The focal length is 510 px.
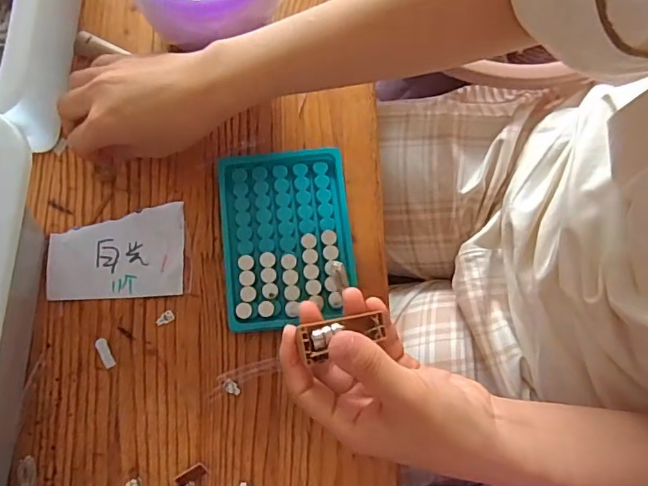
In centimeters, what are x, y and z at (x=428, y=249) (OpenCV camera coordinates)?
(9.2, 0.6, 46.5)

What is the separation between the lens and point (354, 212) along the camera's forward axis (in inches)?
15.72

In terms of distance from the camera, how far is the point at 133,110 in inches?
12.70

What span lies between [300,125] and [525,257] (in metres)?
0.20

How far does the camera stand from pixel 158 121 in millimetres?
329

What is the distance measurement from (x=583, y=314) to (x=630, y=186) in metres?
0.09

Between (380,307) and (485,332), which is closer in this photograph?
(380,307)

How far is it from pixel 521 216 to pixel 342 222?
0.14 meters

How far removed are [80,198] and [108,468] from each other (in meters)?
0.20

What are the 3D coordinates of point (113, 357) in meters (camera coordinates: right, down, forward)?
(-0.149, 0.082, 0.355)

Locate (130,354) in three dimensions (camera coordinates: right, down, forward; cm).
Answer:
(-13.8, 8.0, 35.8)

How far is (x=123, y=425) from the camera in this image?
1.139 feet

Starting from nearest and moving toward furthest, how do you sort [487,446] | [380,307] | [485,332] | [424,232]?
[487,446] → [380,307] → [485,332] → [424,232]

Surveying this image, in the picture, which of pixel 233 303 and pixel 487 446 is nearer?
pixel 487 446

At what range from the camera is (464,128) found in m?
0.45

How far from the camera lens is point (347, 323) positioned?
276 millimetres

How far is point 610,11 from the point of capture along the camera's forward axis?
271mm

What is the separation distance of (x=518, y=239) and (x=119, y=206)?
307mm

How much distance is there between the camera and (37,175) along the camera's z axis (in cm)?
38.5

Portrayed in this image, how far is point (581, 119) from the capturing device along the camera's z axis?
1.356 ft

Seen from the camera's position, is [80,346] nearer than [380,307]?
No

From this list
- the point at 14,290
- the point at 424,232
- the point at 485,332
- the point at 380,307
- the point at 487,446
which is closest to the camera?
the point at 487,446

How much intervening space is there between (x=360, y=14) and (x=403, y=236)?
0.675 feet
